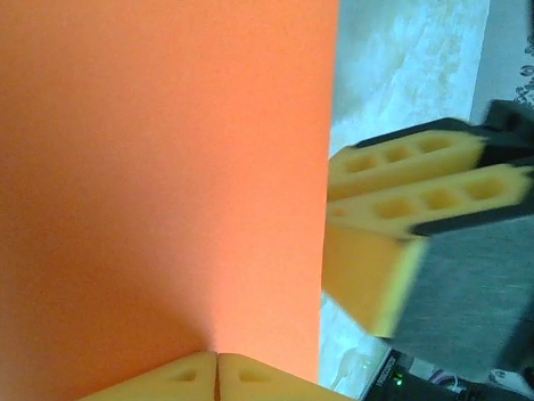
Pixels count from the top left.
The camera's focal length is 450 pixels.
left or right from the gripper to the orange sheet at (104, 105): Left
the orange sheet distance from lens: 73 millimeters
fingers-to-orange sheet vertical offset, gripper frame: 55 millimeters up
